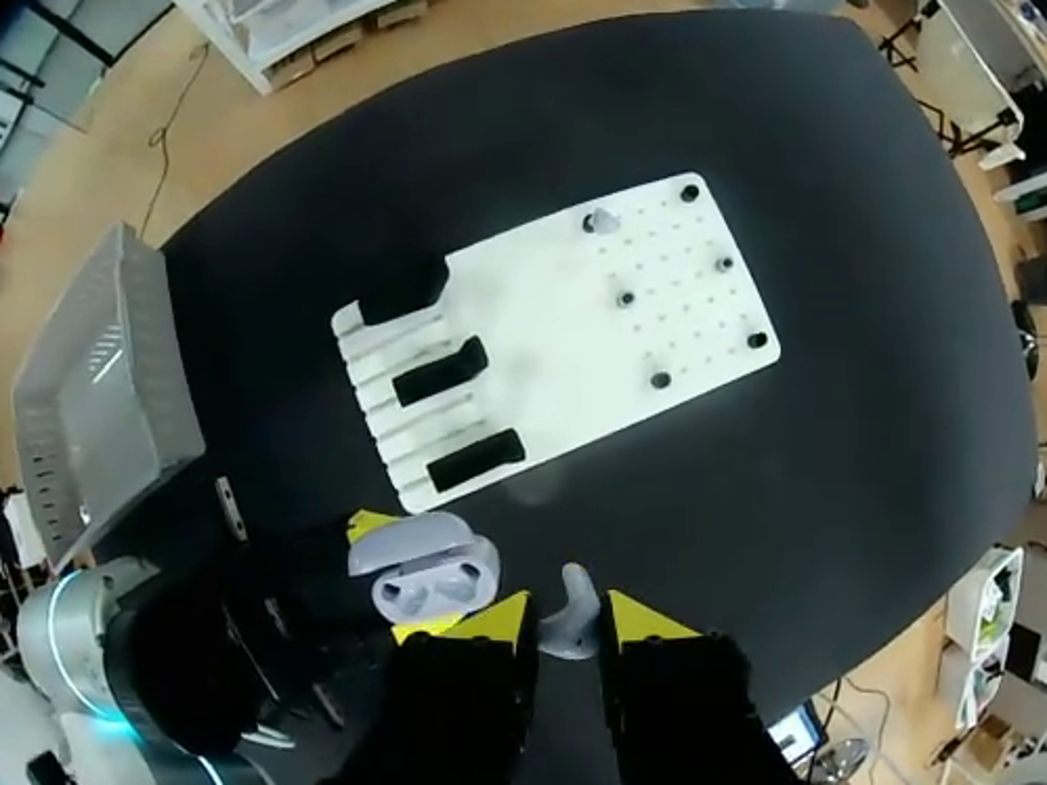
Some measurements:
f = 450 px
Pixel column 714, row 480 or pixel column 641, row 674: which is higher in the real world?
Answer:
pixel column 641, row 674
